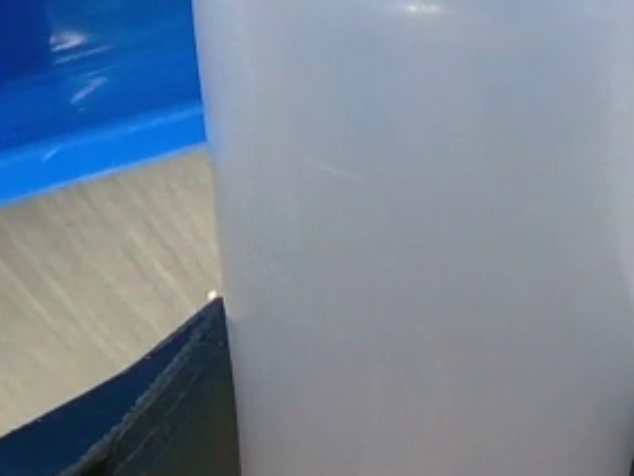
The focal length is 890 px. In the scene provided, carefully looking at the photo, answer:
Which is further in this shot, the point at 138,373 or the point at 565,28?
the point at 138,373

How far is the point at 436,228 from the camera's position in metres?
0.087

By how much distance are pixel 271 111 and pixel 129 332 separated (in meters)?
0.230

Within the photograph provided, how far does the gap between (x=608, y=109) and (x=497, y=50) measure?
0.013 m

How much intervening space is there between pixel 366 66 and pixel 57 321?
244mm

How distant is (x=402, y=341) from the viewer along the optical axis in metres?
0.096

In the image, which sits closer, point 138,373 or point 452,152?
point 452,152

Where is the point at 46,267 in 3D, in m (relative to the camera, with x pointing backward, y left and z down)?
(-0.296, 0.084, 0.009)

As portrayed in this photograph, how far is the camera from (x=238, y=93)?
0.092m

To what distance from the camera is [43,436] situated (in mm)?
96

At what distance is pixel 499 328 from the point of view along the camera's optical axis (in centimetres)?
9.3

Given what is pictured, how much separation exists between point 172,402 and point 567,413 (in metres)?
0.046

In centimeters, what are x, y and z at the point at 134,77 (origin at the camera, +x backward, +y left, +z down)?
(-23.8, 4.6, -4.2)

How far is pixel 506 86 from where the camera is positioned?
0.078m

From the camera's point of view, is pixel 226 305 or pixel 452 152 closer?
pixel 452 152

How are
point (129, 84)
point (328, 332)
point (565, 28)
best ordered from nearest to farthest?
1. point (565, 28)
2. point (328, 332)
3. point (129, 84)

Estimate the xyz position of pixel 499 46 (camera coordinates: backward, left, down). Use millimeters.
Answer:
(-76, -16, -17)

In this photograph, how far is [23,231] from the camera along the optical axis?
0.954 feet

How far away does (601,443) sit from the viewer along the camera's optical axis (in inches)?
4.22

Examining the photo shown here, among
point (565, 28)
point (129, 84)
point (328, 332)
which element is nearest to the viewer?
point (565, 28)

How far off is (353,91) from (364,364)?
33mm

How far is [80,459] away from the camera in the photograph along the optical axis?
0.287 ft
